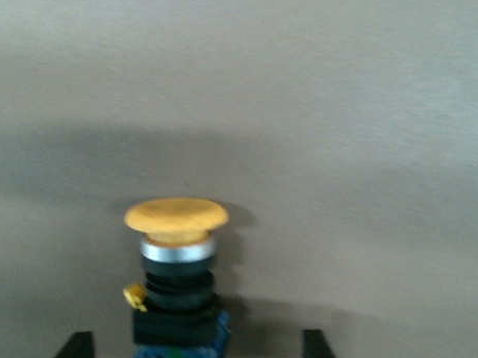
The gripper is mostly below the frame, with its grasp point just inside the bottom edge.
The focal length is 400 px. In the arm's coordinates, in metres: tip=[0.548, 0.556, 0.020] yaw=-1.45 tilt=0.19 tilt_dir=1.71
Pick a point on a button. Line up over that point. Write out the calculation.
Button: at (176, 291)
Going straight down, the gripper lands at: (198, 340)
Gap right in the picture ≈ -0.006 m
Gap up in the picture ≈ 0.024 m
Picture right, in the arm's axes = (cos(yaw), sin(yaw)) = (cos(-1.45), sin(-1.45)) = (0.121, -0.993)
Picture up, in the arm's axes = (-sin(yaw), cos(yaw)) = (0.993, 0.121)
Move = gap right · picture right + gap up · picture up = -0.006 · (0.121, -0.993) + 0.024 · (0.993, 0.121) = (0.023, 0.009) m
New position = tip + move = (0.548, 0.556) + (0.023, 0.009) = (0.571, 0.565) m
Length of the move = √(0.023² + 0.009²) = 0.025 m
Lined up to begin with (within 0.02 m)? 0.025 ≥ 0.02, so no
